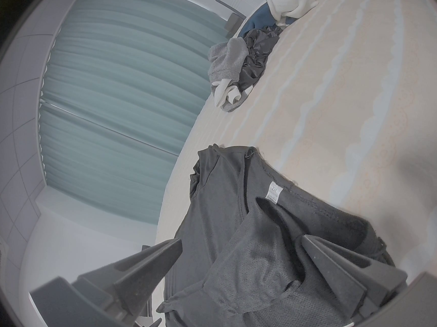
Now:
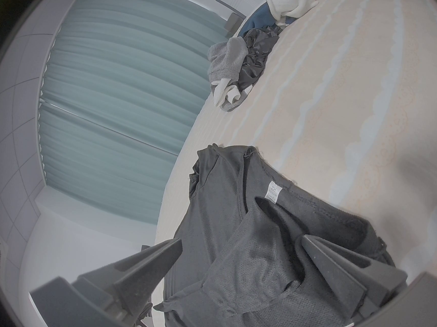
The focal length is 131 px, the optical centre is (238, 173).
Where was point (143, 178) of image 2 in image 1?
[143, 178]
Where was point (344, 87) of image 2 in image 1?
[345, 88]
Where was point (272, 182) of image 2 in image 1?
[272, 182]
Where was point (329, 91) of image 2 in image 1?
[329, 92]
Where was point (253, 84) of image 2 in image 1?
[254, 85]
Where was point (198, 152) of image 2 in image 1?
[199, 153]
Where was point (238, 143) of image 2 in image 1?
[239, 143]
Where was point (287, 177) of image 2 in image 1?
[288, 177]
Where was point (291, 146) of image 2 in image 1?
[292, 147]
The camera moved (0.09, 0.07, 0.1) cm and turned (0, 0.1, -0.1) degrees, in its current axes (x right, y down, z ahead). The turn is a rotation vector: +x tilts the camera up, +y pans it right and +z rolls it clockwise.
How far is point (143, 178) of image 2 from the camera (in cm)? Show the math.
Same point in image 1: (143, 178)
Lens distortion: too large to triangulate
Depth by eye ≈ 167.2 cm
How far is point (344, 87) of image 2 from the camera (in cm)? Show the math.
Same point in image 1: (345, 88)
Lens distortion: too large to triangulate
Depth by eye ≈ 10.0 cm
